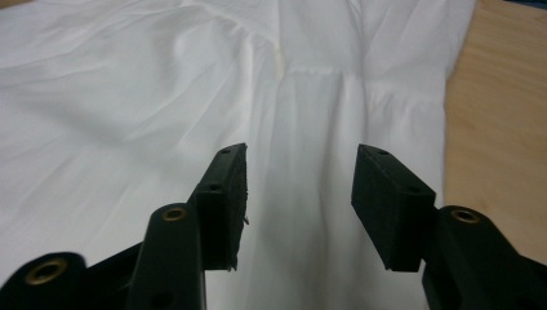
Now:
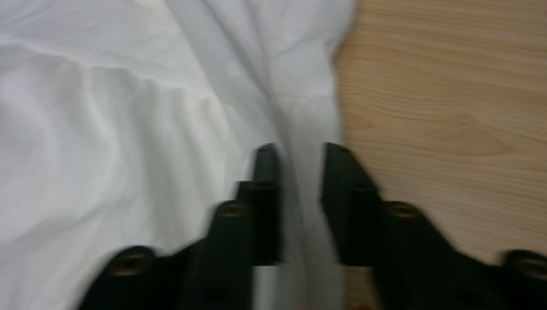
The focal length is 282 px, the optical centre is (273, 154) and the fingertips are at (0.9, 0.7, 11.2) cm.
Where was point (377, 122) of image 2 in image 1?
[479, 125]
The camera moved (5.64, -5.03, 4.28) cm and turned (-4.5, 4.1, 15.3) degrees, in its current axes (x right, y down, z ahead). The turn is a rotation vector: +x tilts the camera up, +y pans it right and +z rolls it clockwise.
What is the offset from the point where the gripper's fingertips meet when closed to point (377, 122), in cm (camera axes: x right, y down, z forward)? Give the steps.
Match in image 1: (479, 125)
Lens distortion: small
Without the rotation = (479, 125) rotated by (4.5, -4.1, -15.3) degrees = (436, 55)
Shift in y = 55 − 122 = -67 px
Pixels from centre = 55 − 154 = -99 px
Depth = (focal length × move down − pixels from centre × move ahead) ÷ shift = (282 × (-5.03) − (-99) × 4.28) ÷ (-67) = (-1418.46 − (-423.72)) ÷ (-67) = -994.74 ÷ (-67) = 14.8 cm
Right of the camera = (x − centre x) × depth ÷ focal length = (377 − 273) × 14.8 ÷ 282 = 5.5 cm
Down from the camera = (y − centre y) × depth ÷ focal length = (122 − 154) × 14.8 ÷ 282 = -1.7 cm
From the fingertips = (right, down, depth) − fingertips = (5.5, -1.7, 14.8) − (0.9, 0.7, 11.2) = (4.6, -2.4, 3.6) cm
Between the fingers? no
